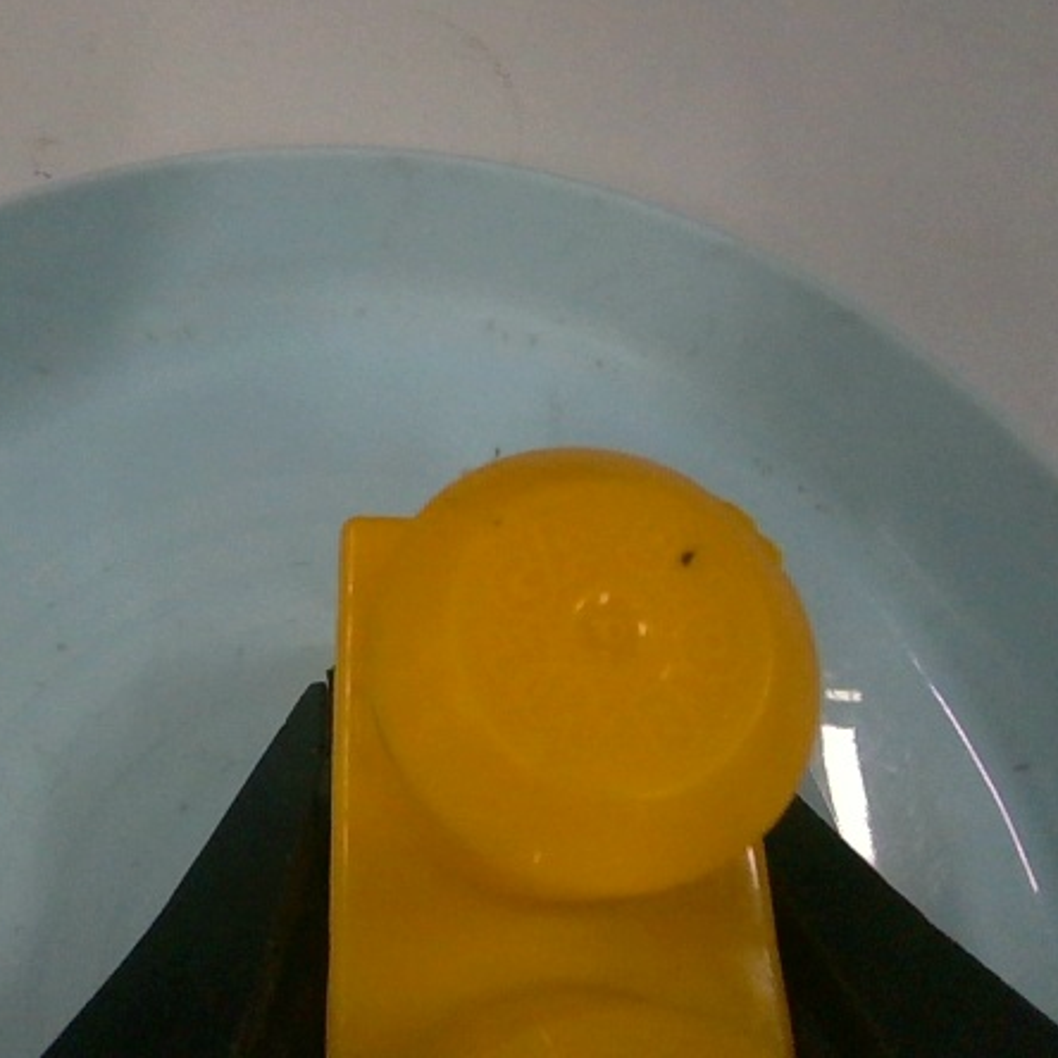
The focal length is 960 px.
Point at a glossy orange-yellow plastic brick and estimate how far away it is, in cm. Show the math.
Pixel: (573, 727)
Endpoints: (331, 750), (810, 760)
Size in the image = √((810 − 331)² + (760 − 750)²) = 479 px
Actual size ≈ 3.3 cm
Distance = focal length × actual size / size in the image = 960 × 3.3 / 479 = 6.6 cm
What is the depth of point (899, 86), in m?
0.168
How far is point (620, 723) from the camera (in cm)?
6.0
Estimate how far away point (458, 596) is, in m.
0.063
